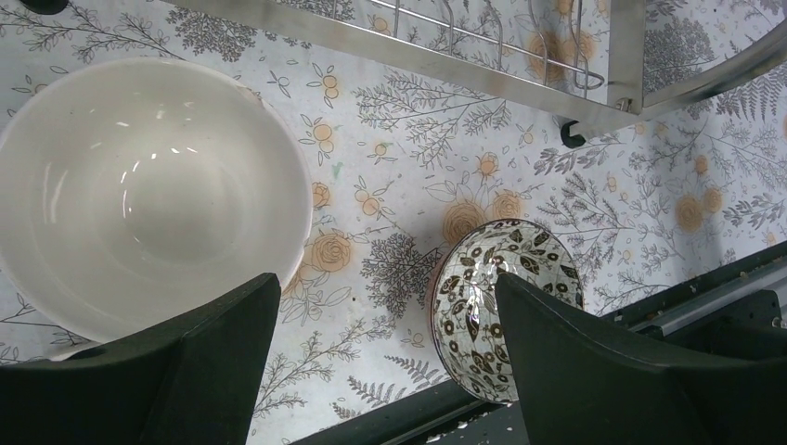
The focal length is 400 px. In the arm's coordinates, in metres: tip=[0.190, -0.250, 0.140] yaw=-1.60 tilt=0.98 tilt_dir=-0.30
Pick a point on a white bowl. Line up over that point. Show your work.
White bowl: pixel (157, 187)
Going straight down, the gripper lands at: (321, 265)
Gap right in the picture ~ -0.093 m
Gap up in the picture ~ 0.043 m
Picture right, in the arm's axes = (cos(yaw), sin(yaw)) = (cos(-1.60), sin(-1.60)) = (-0.029, -1.000)
Picture up, in the arm's axes = (-sin(yaw), cos(yaw)) = (1.000, -0.029)
Move = gap right * picture right + gap up * picture up = -0.093 * (-0.029, -1.000) + 0.043 * (1.000, -0.029) = (0.046, 0.092) m
Target = tip + move = (0.190, -0.250) + (0.046, 0.092) = (0.236, -0.158) m
Distance to move = sqrt(0.046**2 + 0.092**2) = 0.103 m
Lined up to begin with (within 0.02 m)? 0.103 >= 0.02, so no
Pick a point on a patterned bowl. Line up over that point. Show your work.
Patterned bowl: pixel (509, 246)
Going straight down, the gripper lands at: (321, 265)
Gap right in the picture ~ 0.131 m
Gap up in the picture ~ 0.014 m
Picture right, in the arm's axes = (cos(yaw), sin(yaw)) = (cos(-1.60), sin(-1.60)) = (-0.029, -1.000)
Picture up, in the arm's axes = (-sin(yaw), cos(yaw)) = (1.000, -0.029)
Move = gap right * picture right + gap up * picture up = 0.131 * (-0.029, -1.000) + 0.014 * (1.000, -0.029) = (0.010, -0.131) m
Target = tip + move = (0.190, -0.250) + (0.010, -0.131) = (0.200, -0.381) m
Distance to move = sqrt(0.010**2 + (-0.131)**2) = 0.131 m
Lined up to begin with (within 0.02 m)? 0.131 >= 0.02, so no
